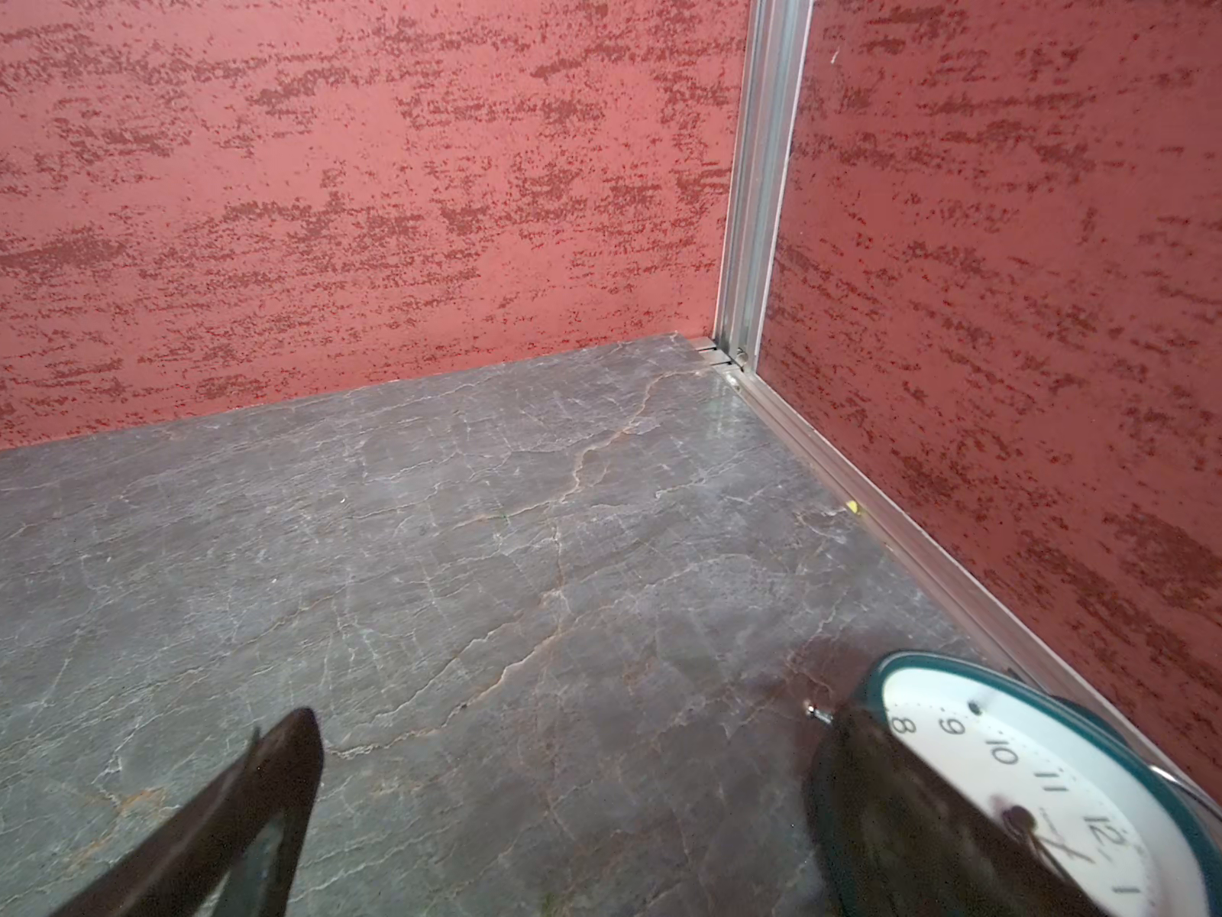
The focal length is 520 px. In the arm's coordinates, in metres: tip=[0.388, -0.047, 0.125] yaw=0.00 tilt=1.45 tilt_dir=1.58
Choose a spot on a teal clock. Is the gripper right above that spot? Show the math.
Teal clock: pixel (1029, 775)
Where the gripper would land: below the image
Error right in the image ≈ 0.122 m
Error up in the image ≈ 0.018 m
Image right, in the arm's axes = (cos(yaw), sin(yaw)) = (cos(0.00), sin(0.00)) = (1.000, 0.000)
Image up, in the arm's axes = (-sin(yaw), cos(yaw)) = (0.000, 1.000)
Move = error right · image right + error up · image up = 0.122 · (1.000, 0.000) + 0.018 · (0.000, 1.000) = (0.122, 0.018) m
Target = tip + move = (0.388, -0.047) + (0.122, 0.018) = (0.510, -0.029) m
Length of the move = √(0.122² + 0.018²) = 0.123 m
Lined up (within 0.02 m)? 0.123 ≥ 0.02, so no
